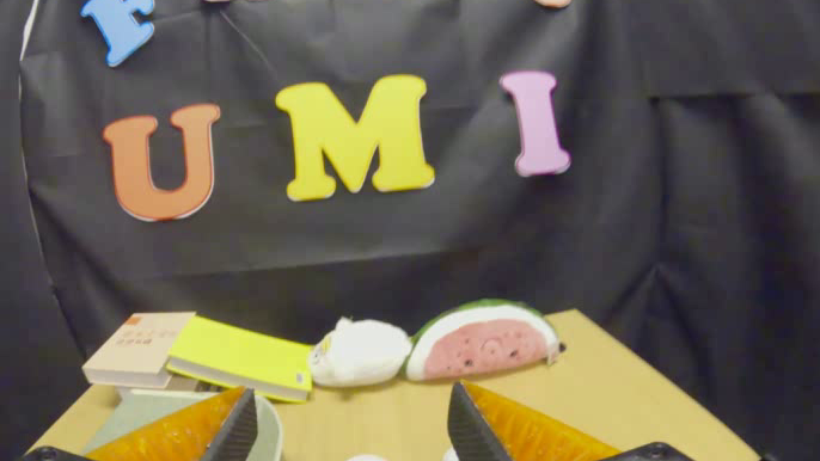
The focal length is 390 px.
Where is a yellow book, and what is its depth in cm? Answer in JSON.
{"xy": [243, 357], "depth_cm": 61.8}
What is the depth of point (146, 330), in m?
0.643
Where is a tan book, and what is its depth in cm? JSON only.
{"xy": [136, 349], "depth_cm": 56.5}
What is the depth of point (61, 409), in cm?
74.8
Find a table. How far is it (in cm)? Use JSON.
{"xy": [631, 389], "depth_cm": 46.9}
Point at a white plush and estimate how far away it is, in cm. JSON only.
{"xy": [360, 351], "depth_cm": 62.5}
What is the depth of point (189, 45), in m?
0.800
